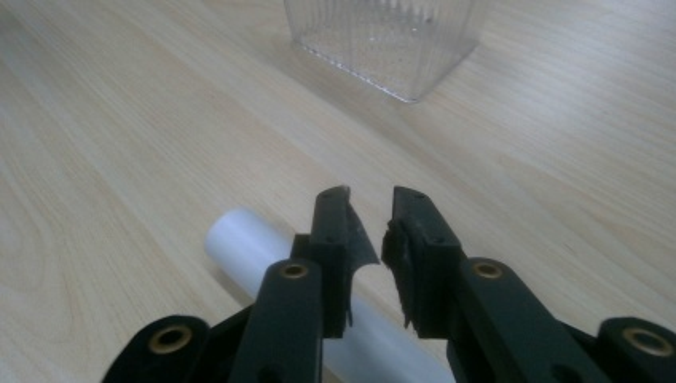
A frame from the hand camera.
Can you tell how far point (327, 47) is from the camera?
20.8 cm

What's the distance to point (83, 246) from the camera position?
16.0 cm

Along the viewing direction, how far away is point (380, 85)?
20.1 cm

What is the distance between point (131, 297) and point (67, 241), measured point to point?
4.7 cm

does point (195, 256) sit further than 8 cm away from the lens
yep

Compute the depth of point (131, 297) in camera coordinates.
14.7 cm

